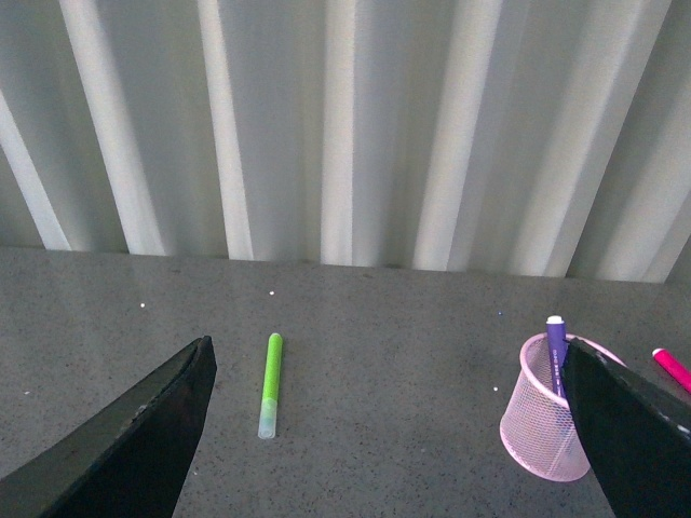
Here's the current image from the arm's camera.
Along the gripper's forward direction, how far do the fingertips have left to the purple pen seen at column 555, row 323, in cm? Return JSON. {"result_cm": 22.3}
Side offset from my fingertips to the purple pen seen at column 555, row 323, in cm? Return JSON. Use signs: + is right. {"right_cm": 17.6}
